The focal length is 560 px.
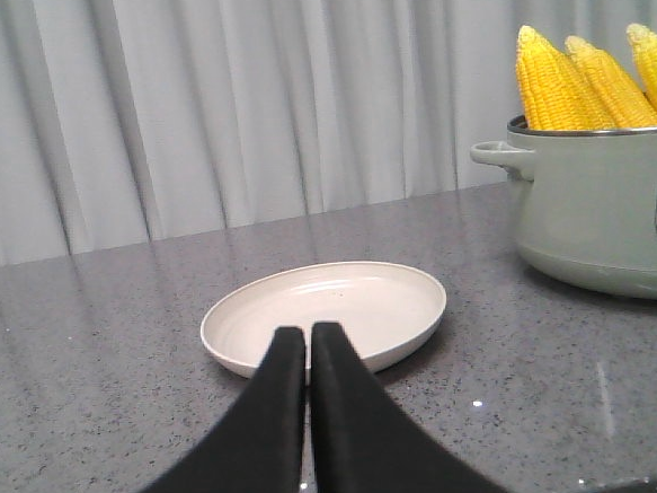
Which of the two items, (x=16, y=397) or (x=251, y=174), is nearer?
(x=16, y=397)

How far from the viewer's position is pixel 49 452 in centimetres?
36.4

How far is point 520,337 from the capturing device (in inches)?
16.49

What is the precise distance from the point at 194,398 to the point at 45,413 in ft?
0.375

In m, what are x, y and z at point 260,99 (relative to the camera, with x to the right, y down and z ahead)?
(-0.101, -0.220, 0.825)

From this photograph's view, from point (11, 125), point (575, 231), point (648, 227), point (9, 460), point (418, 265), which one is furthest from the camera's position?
point (11, 125)

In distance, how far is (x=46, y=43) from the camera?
2.507ft

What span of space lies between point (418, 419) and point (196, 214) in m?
0.606

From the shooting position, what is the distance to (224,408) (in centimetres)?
38.3

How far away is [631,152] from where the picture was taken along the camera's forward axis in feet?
1.281

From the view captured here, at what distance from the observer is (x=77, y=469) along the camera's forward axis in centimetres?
34.3

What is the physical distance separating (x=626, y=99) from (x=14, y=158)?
31.39 inches

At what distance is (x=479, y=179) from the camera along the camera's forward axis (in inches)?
35.35

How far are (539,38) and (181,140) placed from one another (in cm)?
52.3

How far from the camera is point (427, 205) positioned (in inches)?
32.54

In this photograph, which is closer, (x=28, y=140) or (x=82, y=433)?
(x=82, y=433)

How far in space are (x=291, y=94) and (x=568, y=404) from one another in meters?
0.637

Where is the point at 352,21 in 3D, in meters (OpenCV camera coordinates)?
(0.035, -0.333, 0.819)

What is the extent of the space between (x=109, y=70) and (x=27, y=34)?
124mm

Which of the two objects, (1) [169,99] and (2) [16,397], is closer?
(2) [16,397]

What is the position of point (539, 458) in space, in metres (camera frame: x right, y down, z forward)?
(0.108, 0.109, 0.299)

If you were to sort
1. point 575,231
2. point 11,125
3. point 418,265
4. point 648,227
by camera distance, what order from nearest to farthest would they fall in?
point 648,227 < point 575,231 < point 418,265 < point 11,125

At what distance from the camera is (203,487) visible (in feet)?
0.209
